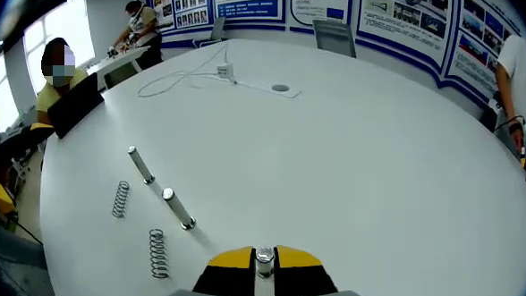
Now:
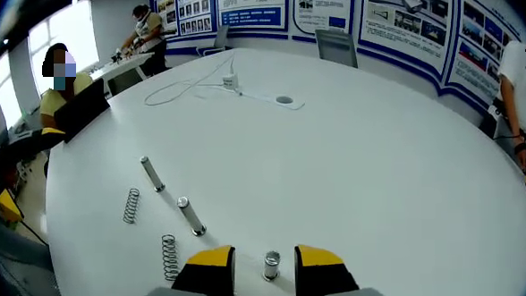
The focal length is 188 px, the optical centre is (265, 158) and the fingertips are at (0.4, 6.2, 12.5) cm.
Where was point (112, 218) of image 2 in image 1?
[102, 213]
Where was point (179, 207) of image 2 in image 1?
[164, 199]
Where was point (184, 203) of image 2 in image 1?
[169, 195]
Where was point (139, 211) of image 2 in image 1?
[129, 204]
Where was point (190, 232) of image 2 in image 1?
[178, 225]
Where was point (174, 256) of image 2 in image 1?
[163, 251]
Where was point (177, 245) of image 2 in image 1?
[166, 240]
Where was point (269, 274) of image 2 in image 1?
[263, 270]
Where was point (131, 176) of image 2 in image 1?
[120, 169]
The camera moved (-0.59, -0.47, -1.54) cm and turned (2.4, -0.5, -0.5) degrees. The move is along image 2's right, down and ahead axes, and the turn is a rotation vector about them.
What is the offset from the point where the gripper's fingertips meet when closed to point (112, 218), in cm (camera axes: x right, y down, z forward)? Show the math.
Same point in image 1: (102, 213)
Lens distortion: too large to triangulate
Depth ≈ 19.4 cm
Right of the camera ≈ -22.1 cm
Down from the camera ≈ 8.7 cm
From the fingertips = (right, down, depth) - fingertips = (-22.1, 8.7, 19.4) - (0.4, 6.2, 12.5) = (-22.5, 2.5, 6.9) cm
Between the fingers? no
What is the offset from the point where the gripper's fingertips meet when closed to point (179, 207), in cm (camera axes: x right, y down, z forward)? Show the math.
Same point in image 1: (164, 199)
Lens distortion: too large to triangulate
Depth ≈ 15.5 cm
Right of the camera ≈ -7.9 cm
Down from the camera ≈ 4.4 cm
From the fingertips = (right, down, depth) - fingertips = (-7.9, 4.4, 15.5) - (0.4, 6.2, 12.5) = (-8.3, -1.8, 3.0) cm
Between the fingers? no
